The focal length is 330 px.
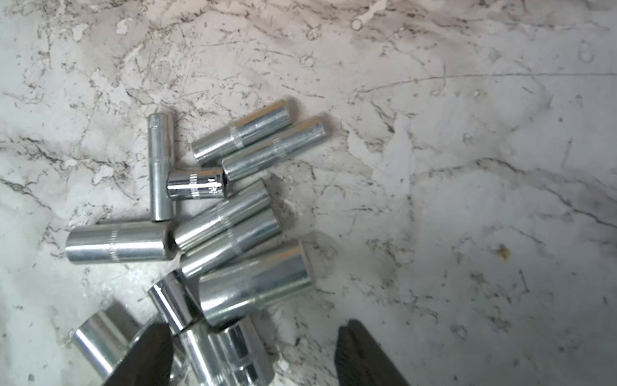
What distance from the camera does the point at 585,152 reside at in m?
0.155

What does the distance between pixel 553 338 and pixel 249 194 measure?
0.428 feet

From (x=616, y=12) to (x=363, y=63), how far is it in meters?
0.103

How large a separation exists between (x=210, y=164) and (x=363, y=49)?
8.6cm

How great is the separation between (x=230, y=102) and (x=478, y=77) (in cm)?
11.1

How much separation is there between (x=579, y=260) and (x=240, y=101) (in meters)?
0.152

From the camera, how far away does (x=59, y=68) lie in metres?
0.154

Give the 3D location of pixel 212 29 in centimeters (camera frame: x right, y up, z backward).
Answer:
(-4.9, 7.6, -15.4)

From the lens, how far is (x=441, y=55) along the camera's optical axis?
15.4 cm

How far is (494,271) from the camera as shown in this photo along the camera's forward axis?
15.4 centimetres

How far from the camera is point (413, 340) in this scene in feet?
0.503

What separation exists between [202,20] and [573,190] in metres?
0.177

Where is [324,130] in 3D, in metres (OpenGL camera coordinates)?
(0.006, 0.027, -0.152)

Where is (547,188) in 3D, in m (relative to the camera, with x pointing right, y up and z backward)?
(0.095, 0.003, -0.154)

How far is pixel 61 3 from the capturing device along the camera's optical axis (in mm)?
154

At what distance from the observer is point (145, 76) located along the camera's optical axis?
15.4cm

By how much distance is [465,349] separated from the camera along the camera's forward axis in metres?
0.153

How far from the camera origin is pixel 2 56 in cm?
15.4
